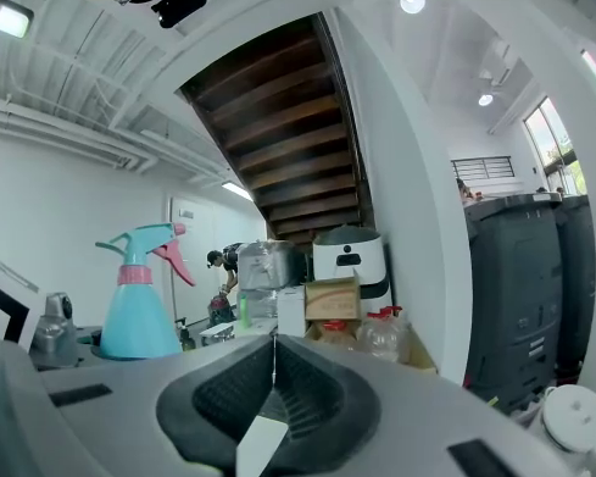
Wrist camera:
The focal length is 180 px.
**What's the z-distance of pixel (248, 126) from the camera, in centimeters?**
Approximately 160.8cm

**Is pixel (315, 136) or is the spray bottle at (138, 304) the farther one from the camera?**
Pixel (315, 136)

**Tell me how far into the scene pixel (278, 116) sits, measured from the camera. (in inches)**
Approximately 59.5in

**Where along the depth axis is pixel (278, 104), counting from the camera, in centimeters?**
Approximately 143.6cm

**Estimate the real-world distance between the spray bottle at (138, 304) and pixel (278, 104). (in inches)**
Approximately 71.6in

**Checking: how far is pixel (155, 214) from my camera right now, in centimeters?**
Approximately 212.5cm

